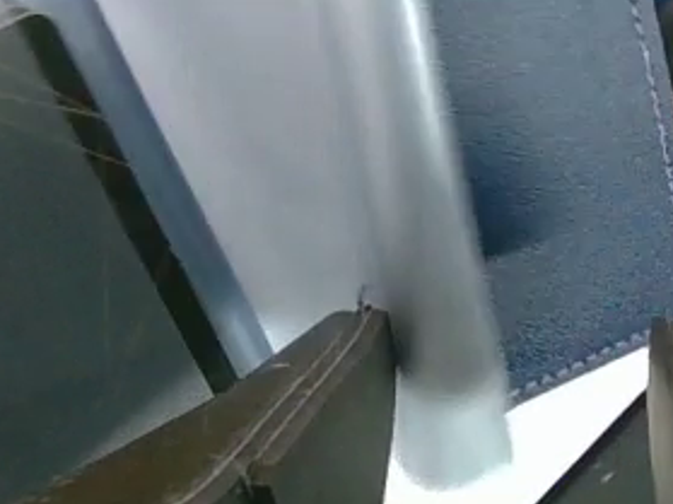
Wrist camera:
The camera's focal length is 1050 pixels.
Query: Which is farther out, point <331, 242> or point <312, 500>?
Result: point <331, 242>
Query: How far is point <312, 220> from me, looking through this camera, in inches? Leave out the unit.
Result: 6.0
Query: What's the distance to point <114, 131> from the camera position, in inches? Leave out the unit.
Result: 5.9
Query: Depth of point <625, 500> from the viewer, in inches? Leave out the unit.
Result: 11.3
Query: Check whether point <657, 350> lies at a greater depth than point <350, 278>. Answer yes or no.
Result: No.
Query: Distance from point <331, 242> to point <625, 500>, in inches? Leave out the unit.
Result: 6.9
Query: What's the as-the-crow-flies distance from point <657, 350> to point <114, 131>, in inches? Leave out the unit.
Result: 3.1
